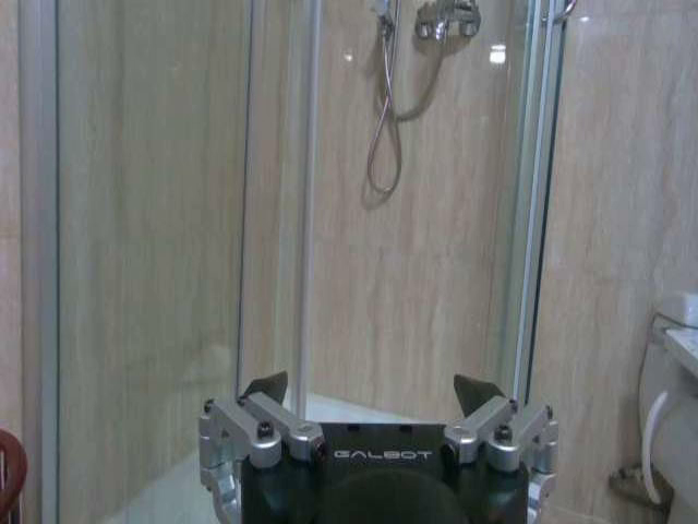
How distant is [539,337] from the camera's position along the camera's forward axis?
44.26 inches

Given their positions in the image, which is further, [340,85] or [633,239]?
[340,85]

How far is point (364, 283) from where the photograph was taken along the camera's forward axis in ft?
4.151

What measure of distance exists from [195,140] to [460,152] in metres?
0.813

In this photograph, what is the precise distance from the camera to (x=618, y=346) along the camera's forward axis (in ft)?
3.539

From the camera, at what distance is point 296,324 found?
1327mm

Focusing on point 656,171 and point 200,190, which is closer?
point 200,190

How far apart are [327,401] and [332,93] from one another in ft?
2.763

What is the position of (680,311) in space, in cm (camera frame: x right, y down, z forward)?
(84.2, 9.3, 91.8)

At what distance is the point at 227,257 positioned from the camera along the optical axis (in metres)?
1.013

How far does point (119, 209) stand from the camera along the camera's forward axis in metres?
0.689

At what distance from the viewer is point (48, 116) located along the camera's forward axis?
576 millimetres

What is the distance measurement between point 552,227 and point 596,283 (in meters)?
0.182

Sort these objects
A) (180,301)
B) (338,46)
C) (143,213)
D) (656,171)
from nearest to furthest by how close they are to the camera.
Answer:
(143,213) → (180,301) → (656,171) → (338,46)

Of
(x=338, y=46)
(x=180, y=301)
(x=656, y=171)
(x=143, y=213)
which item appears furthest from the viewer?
(x=338, y=46)

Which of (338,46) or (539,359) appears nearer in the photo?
(539,359)

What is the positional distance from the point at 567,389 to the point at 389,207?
71.7cm

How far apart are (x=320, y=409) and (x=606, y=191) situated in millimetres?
1073

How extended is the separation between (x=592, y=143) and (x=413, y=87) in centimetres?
57.2

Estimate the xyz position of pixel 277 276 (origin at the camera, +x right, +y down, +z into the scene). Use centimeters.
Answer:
(-29.1, 3.5, 134.7)

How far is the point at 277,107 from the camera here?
116.7 centimetres

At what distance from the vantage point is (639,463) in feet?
3.470

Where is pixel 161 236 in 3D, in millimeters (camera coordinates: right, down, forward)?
(-415, -45, 763)
